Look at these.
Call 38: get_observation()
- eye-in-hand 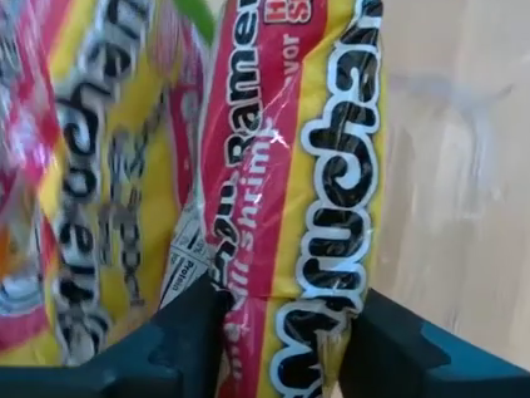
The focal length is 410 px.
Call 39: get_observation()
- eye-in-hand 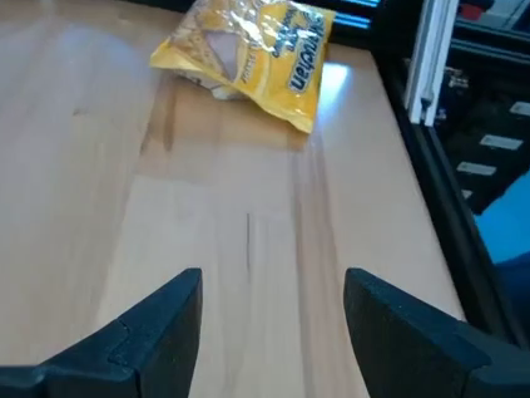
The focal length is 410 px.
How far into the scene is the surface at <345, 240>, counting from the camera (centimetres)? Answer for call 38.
approx. 8.0 cm

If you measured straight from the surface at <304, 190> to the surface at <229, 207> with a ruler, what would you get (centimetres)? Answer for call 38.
approx. 1.7 cm

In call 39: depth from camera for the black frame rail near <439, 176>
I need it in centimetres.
approx. 29.6 cm

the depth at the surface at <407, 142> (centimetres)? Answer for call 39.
approx. 32.4 cm

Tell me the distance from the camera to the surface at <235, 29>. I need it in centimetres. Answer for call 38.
approx. 9.0 cm

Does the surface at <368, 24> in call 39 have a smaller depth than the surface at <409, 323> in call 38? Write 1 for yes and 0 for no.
0

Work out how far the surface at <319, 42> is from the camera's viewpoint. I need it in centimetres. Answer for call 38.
approx. 8.3 cm

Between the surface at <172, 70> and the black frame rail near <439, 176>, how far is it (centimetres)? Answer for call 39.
approx. 20.2 cm

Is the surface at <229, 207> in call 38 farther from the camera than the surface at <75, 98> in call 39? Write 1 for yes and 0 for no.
0

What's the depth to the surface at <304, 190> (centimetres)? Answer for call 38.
approx. 8.1 cm

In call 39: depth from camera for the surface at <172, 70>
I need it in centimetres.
approx. 28.0 cm

